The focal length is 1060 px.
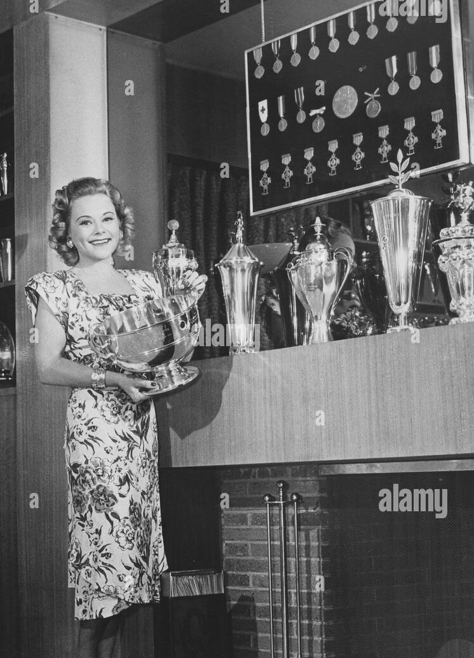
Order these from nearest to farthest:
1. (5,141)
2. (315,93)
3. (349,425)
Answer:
(349,425)
(315,93)
(5,141)

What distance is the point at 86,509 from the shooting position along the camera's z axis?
303 cm

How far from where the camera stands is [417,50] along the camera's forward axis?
10.3ft

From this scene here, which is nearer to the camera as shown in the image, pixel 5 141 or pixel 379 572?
pixel 379 572

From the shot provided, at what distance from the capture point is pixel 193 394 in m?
3.34

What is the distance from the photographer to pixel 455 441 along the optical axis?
2.61 metres

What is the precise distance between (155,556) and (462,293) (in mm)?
1166

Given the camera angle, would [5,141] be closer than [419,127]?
No

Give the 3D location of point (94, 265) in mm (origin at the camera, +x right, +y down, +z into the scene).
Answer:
(-429, -191, 3221)

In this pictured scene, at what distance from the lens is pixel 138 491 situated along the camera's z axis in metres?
3.06

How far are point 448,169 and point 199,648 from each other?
162 centimetres

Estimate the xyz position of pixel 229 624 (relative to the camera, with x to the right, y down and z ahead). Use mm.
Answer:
(-25, 934, 3333)

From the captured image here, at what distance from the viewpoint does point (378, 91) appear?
328 cm

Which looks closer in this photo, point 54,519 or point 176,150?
point 54,519

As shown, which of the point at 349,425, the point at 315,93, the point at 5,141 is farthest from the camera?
the point at 5,141

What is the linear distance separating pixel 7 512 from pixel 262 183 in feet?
5.16

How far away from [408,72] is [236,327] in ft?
3.03

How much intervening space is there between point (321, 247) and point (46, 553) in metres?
1.50

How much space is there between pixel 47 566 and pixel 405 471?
1452 mm

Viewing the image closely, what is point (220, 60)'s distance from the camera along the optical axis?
508 centimetres

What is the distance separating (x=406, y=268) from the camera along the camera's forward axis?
9.69 ft

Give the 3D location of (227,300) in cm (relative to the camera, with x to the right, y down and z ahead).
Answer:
(-3, -9, 336)

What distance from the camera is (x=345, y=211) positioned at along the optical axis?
192 inches
